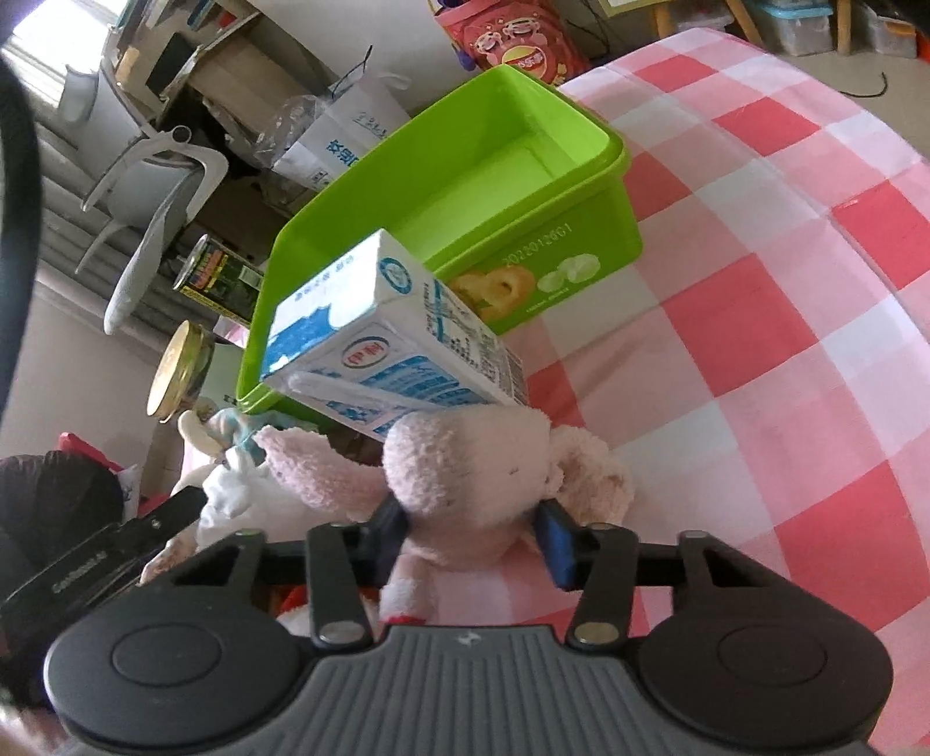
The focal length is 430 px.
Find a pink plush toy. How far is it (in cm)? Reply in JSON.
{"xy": [471, 466], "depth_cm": 11.8}
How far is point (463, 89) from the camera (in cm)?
27.3
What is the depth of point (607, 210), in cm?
17.2
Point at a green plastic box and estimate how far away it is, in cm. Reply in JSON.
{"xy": [500, 192], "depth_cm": 28.9}
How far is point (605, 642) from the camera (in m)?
0.05
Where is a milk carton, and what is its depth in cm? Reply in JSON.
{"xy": [396, 343], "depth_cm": 14.3}
